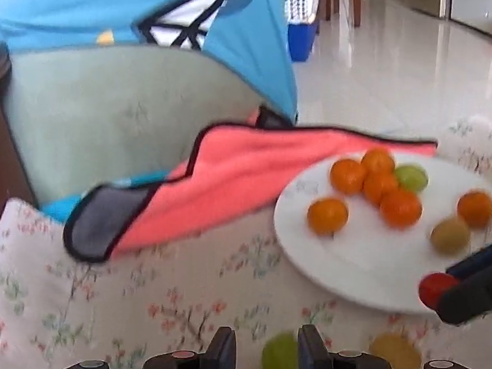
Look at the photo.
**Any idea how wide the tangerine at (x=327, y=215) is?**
3.1 cm.

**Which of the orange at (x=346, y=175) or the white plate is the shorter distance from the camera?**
The white plate.

